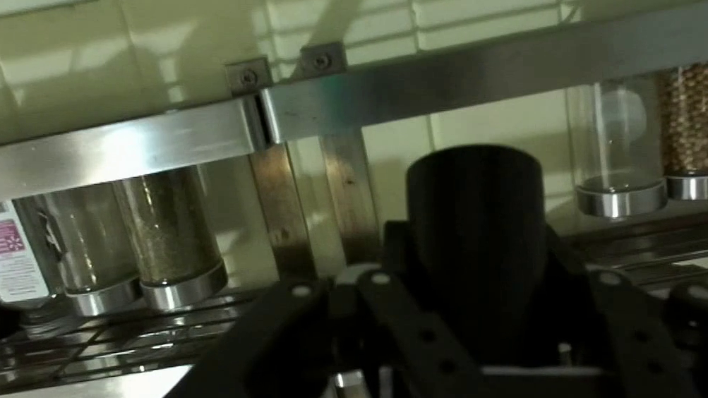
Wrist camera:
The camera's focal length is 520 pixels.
- How far does the camera sit from the green-filled jar at (174, 238)?
Options: 42.7cm | 27.1cm
- 27.1cm
- How much distance separates the camera from the surface at (30, 245)?
Options: 28.2cm | 20.1cm
- 28.2cm
- Tell me which of the surface at (415, 221) and the surface at (233, 176) is more distant from the lens.
Options: the surface at (415, 221) | the surface at (233, 176)
- the surface at (233, 176)
- What's the distance from my viewpoint to the surface at (141, 67)?
Options: 31.6cm | 7.1cm | 3.4cm | 15.0cm
- 31.6cm
- The surface at (70, 116) vs the surface at (656, 330): is the first one farther from the camera?
Options: No | Yes
- Yes
